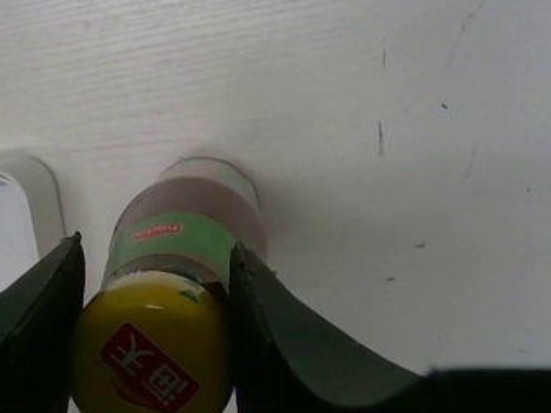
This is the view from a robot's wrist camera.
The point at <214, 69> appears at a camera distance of 31 centimetres.
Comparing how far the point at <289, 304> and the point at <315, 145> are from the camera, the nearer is the point at <289, 304>.
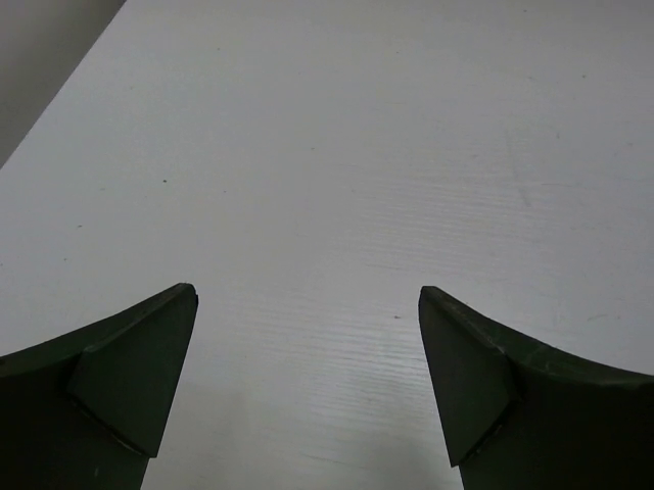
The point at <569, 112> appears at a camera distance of 27 centimetres.
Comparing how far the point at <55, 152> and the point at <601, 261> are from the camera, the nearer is the point at <601, 261>.
